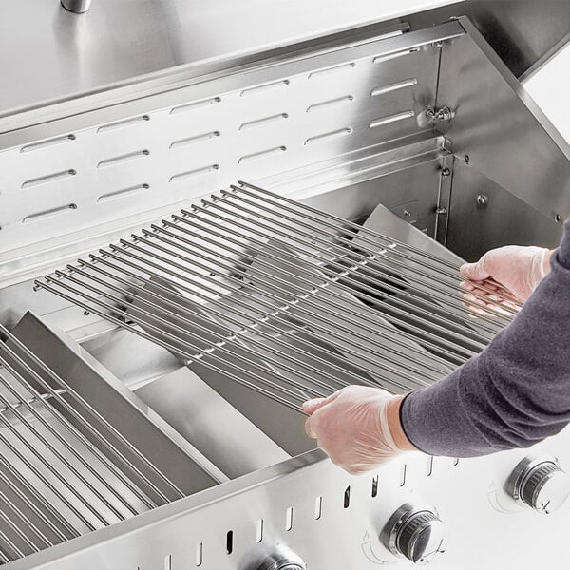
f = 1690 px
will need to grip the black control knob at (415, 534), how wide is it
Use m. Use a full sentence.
Side to side, the width of the black control knob at (415, 534) is about 0.068 m.
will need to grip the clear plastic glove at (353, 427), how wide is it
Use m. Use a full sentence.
Side to side, the width of the clear plastic glove at (353, 427) is about 0.089 m.
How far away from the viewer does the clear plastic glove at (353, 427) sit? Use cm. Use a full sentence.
From the viewpoint of this photo, the clear plastic glove at (353, 427) is 175.6 cm away.
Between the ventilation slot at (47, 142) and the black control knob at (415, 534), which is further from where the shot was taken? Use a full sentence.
Depth comparison of the black control knob at (415, 534) and the ventilation slot at (47, 142): the farther is the ventilation slot.
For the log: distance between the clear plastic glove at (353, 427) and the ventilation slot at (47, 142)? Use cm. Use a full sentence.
The segment joining the clear plastic glove at (353, 427) and the ventilation slot at (47, 142) has a length of 58.5 cm.
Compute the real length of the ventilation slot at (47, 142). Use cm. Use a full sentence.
Measured along its longest side, the ventilation slot at (47, 142) is about 7.0 cm.
